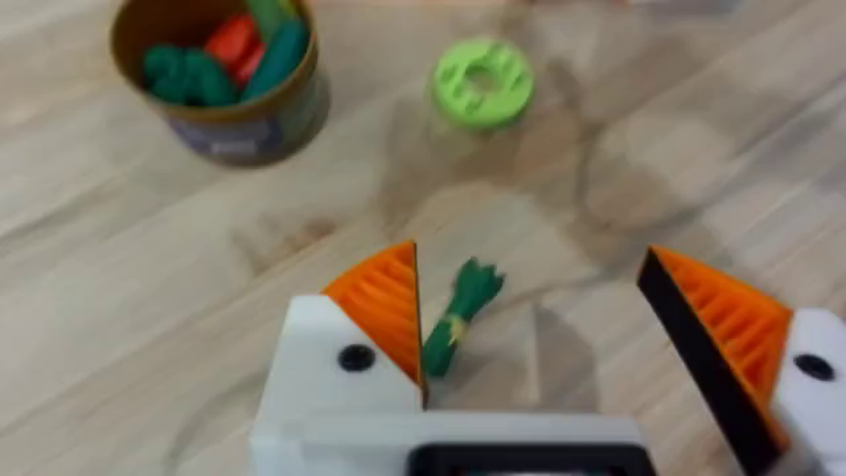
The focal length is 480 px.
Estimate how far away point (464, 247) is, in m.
0.40
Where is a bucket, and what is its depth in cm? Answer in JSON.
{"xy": [218, 79], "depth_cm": 34.7}
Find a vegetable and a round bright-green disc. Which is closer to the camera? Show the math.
Vegetable: pixel (459, 317), depth ≈ 35.5 cm
Round bright-green disc: pixel (483, 82), depth ≈ 44.6 cm
Depths: 35.5 < 44.6
Closer to the camera: vegetable
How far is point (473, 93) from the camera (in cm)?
42.1
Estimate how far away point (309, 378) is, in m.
0.11
